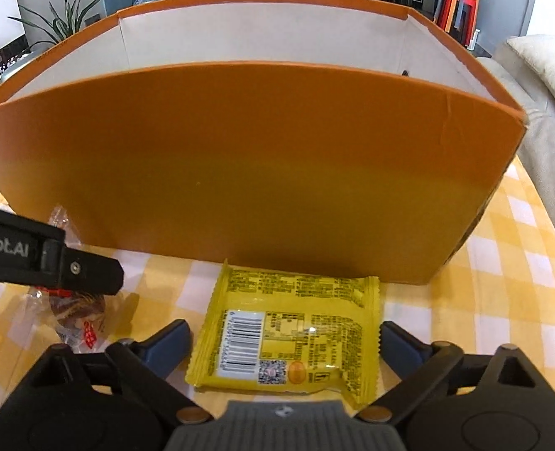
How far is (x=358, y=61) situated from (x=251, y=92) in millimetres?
224

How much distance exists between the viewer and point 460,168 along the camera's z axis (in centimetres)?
10.1

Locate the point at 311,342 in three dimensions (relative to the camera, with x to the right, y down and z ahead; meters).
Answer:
(0.015, 0.052, 0.131)

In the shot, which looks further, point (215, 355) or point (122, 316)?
point (122, 316)

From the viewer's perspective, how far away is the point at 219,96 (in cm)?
9.6

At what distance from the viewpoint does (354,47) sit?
0.254 meters

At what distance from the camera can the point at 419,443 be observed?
42mm

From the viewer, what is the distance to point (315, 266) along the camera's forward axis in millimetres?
163

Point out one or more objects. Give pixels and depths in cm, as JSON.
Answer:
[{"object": "yellow packet", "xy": [289, 337], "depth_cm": 13.3}]

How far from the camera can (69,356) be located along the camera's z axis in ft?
0.229

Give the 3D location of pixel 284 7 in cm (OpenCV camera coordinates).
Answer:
(0.5, -20.0, 23.4)

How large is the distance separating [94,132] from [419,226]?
5.76 inches

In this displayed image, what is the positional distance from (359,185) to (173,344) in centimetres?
9.7

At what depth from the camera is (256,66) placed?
0.284 feet

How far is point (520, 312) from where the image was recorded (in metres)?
0.146

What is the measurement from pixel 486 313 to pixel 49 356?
208mm

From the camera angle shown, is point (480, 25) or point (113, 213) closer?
point (113, 213)

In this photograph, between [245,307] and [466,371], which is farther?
[245,307]
